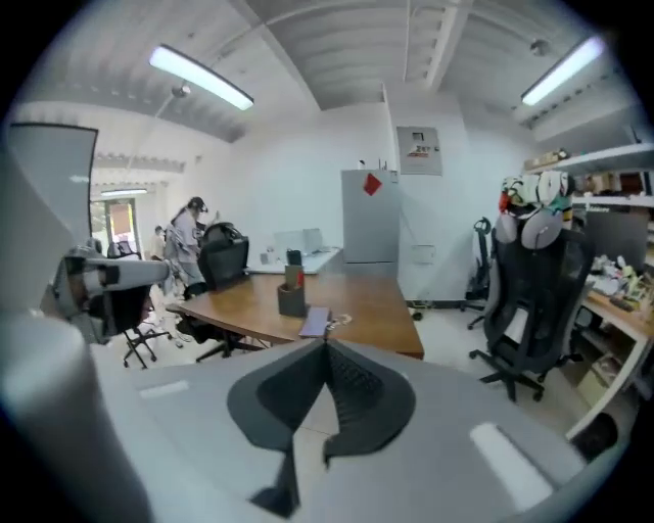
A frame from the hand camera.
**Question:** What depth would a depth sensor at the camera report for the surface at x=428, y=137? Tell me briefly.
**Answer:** I'd estimate 1.26 meters.

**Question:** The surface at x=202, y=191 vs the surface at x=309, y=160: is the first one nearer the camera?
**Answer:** No

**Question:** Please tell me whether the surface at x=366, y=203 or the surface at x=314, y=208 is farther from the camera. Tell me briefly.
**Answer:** The surface at x=314, y=208 is farther.

